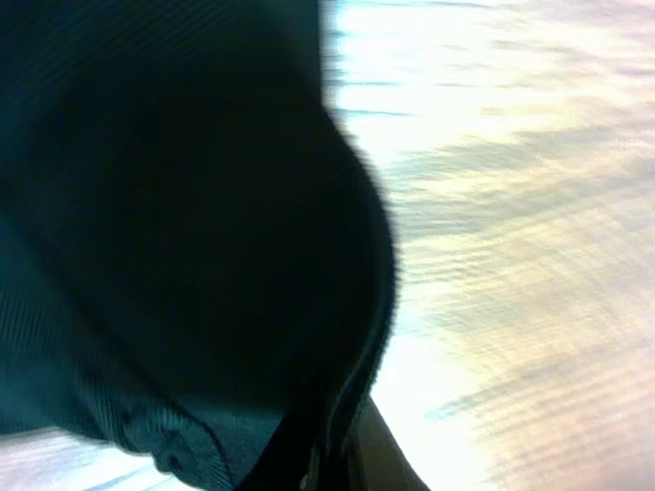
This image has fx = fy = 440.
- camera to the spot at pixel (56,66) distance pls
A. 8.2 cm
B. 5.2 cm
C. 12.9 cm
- C
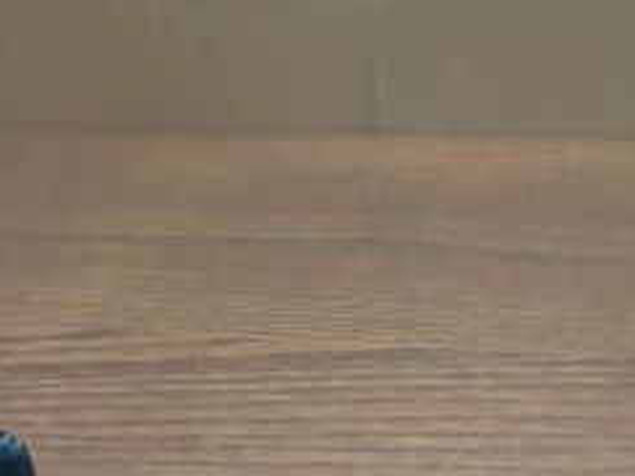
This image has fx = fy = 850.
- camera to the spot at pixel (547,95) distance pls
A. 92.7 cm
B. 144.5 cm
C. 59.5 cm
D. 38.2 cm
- C
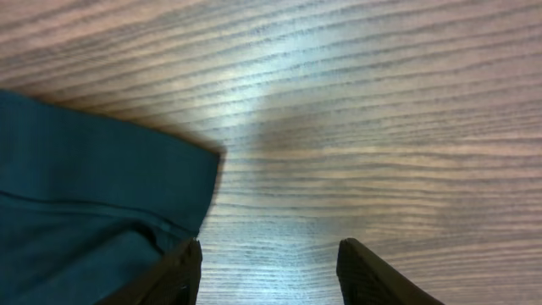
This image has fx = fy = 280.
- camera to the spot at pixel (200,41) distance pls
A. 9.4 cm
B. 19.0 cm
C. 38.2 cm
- B
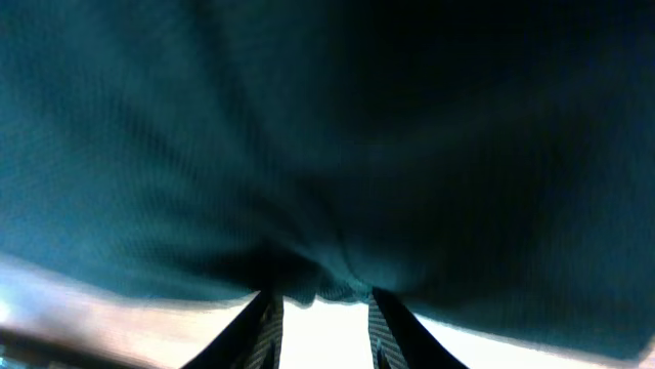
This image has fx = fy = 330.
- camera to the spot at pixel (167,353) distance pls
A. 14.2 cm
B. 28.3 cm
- B
